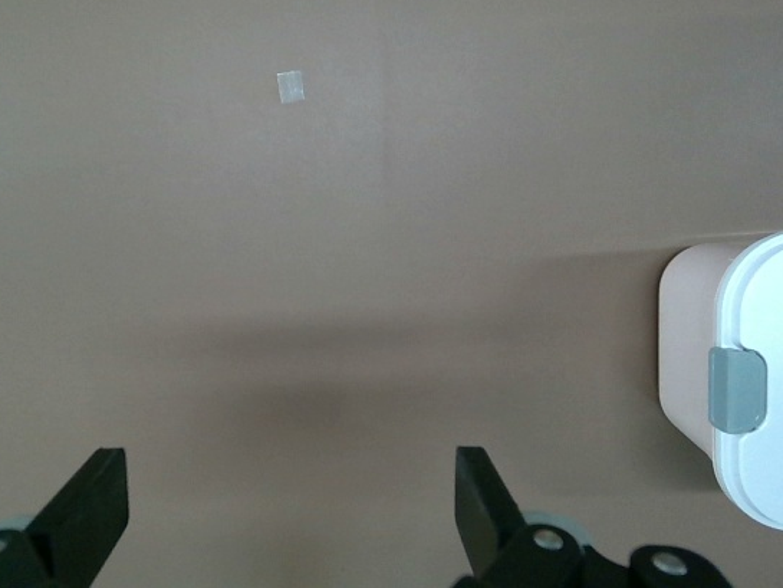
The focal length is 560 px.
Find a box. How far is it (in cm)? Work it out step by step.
Location: (690, 345)
Endpoints: (720, 243), (720, 485)
Apparent span = 485 - 243 = 242 px
Physical span ≈ 20.4 cm
Distance = focal length · physical span / apparent span = 560 · 20.4 / 242 = 47.2 cm
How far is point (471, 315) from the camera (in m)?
0.584
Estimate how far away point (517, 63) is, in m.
0.546
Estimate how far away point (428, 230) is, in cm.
56.8
